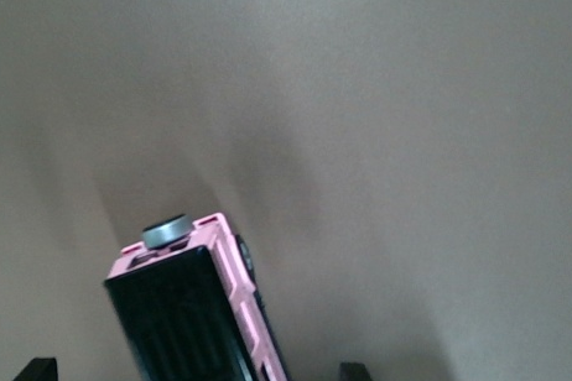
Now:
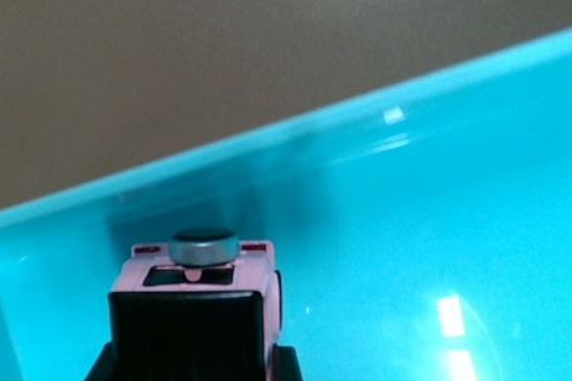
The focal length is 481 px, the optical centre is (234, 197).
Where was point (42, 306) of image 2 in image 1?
out of view
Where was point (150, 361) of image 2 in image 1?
moved
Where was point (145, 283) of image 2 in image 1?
moved
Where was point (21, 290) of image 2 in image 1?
out of view
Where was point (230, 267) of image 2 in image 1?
moved
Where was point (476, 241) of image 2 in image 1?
out of view
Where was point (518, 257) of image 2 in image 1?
out of view
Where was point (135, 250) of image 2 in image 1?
moved
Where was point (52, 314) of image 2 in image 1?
out of view
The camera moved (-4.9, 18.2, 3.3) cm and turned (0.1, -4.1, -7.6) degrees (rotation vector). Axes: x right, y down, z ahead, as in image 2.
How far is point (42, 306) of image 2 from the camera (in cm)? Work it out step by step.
In image 1: out of view, so can't triangulate
Depth by eye ≈ 22.7 cm
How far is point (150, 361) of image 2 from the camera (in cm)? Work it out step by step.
In image 1: it moved, so can't triangulate
Depth by eye ≈ 15.2 cm
